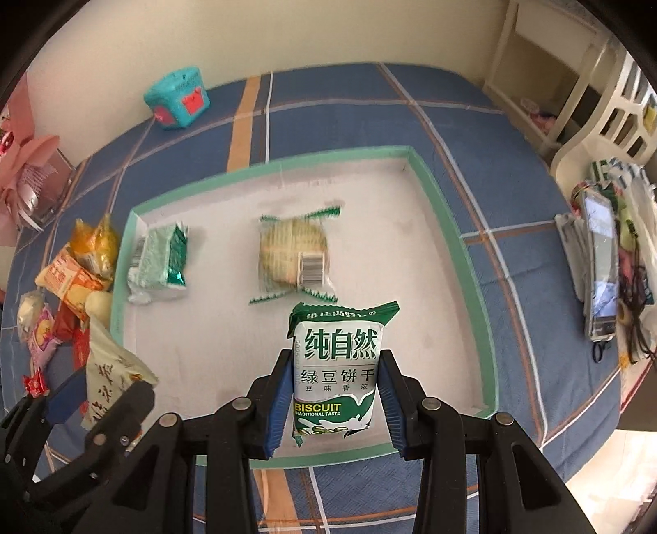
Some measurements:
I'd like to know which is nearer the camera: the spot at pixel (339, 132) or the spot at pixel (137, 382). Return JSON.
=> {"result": "spot at pixel (137, 382)"}
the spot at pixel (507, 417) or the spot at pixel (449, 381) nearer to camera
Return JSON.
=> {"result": "spot at pixel (507, 417)"}
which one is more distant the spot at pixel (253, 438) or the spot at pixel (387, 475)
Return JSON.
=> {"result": "spot at pixel (387, 475)"}
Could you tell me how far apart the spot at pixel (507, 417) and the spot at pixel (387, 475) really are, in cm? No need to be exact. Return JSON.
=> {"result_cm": 12}
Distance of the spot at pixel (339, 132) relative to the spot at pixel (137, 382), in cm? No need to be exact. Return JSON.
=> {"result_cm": 29}
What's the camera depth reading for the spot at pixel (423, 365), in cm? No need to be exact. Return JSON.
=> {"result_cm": 17}
